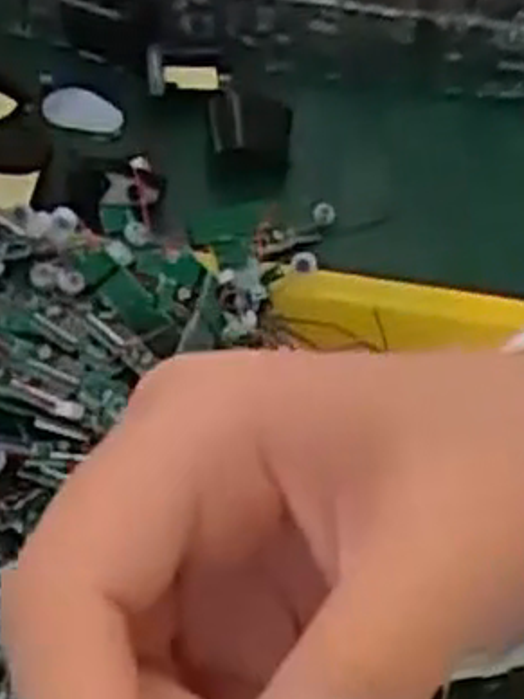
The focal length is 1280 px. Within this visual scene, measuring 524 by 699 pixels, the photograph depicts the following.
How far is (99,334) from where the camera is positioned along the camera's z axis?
36.8 cm

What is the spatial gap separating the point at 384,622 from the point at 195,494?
30mm

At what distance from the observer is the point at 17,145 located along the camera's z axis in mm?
526

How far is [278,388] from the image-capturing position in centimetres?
18.1

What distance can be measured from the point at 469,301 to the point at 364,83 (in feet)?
0.652

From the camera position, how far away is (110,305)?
37.5 cm

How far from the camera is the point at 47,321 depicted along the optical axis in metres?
0.367

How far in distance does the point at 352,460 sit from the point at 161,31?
43.5 cm

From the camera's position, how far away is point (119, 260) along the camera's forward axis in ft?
1.274

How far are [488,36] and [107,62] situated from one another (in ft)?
0.577

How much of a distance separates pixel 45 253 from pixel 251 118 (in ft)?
0.547

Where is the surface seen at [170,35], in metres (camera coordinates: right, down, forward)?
(-0.042, -0.143, 0.578)

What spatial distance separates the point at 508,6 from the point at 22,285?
0.311m

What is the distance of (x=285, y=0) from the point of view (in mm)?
577

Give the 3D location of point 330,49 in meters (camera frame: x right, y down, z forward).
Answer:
(0.032, -0.140, 0.591)

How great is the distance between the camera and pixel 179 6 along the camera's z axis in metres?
0.582

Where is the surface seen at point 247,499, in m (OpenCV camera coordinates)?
(-0.002, 0.020, 0.176)

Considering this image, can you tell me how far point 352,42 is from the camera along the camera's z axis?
59.3 cm
